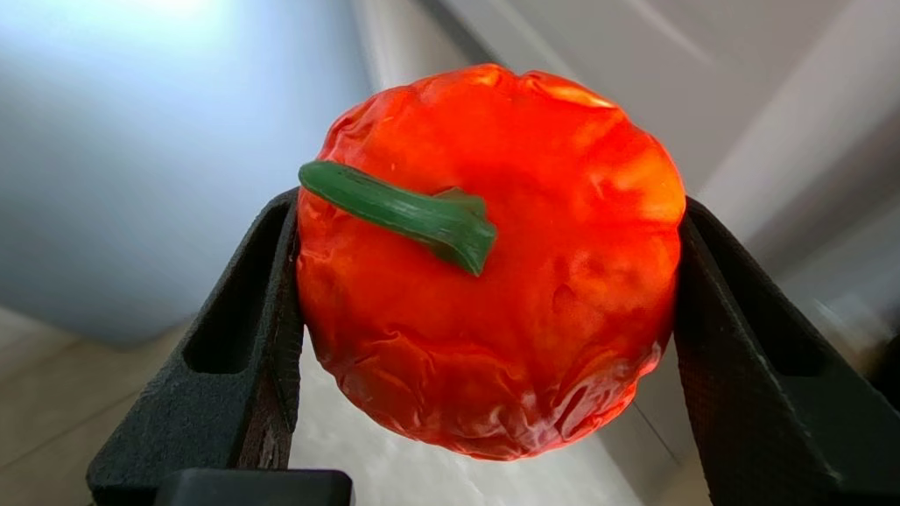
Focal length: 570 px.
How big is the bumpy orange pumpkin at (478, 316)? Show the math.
Real size ≈ 6.6 cm
Endpoints: (462, 454), (508, 70)
Apparent size = √((508 - 462)² + (454 - 70)²) = 387 px
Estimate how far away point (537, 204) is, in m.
0.09
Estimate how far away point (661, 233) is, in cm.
9.2
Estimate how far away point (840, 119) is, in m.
0.16
